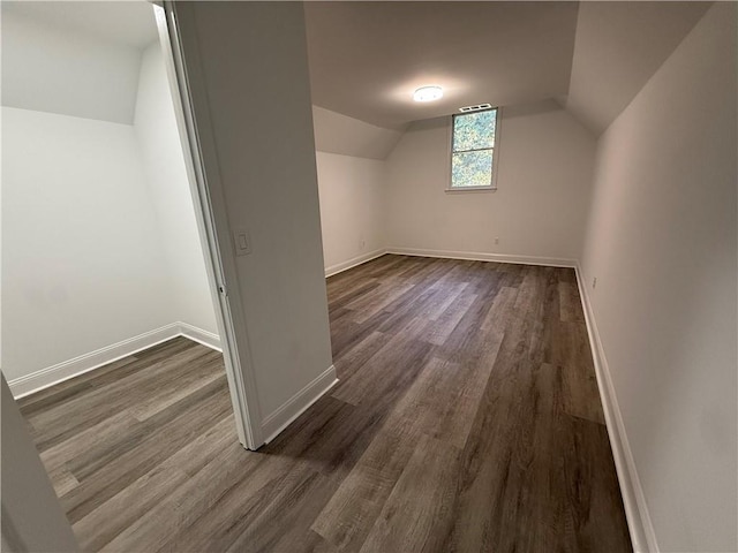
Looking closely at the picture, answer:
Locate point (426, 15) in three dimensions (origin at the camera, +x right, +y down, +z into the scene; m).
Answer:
(0.33, -1.53, 1.74)

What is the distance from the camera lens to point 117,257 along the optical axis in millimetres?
2430

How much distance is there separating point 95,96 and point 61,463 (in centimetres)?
233

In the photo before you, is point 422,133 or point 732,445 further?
point 422,133

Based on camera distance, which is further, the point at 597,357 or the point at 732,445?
the point at 597,357

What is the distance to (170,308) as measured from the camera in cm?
281

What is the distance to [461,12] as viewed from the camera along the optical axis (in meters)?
1.72

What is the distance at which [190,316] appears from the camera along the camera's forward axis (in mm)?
2740

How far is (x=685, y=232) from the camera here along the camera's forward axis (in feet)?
3.50

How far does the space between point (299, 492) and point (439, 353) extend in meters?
1.43

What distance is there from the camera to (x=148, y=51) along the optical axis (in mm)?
2041

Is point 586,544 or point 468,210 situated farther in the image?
point 468,210

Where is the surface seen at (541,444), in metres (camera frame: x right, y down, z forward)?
(0.88, 0.86, 1.52)

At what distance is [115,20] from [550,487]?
3316mm

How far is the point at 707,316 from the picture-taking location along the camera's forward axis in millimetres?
858

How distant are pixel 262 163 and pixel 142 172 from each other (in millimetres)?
1816

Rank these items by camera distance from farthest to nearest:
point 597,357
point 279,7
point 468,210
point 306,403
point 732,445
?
point 468,210
point 597,357
point 306,403
point 279,7
point 732,445

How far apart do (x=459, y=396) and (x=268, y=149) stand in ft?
5.90

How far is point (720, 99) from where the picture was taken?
900 mm

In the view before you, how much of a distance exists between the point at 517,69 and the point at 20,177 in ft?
12.6

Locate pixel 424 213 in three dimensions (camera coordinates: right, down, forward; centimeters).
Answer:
(106, -119, 563)

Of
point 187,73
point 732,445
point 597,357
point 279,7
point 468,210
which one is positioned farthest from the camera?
point 468,210

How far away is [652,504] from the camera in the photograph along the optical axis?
3.49 feet
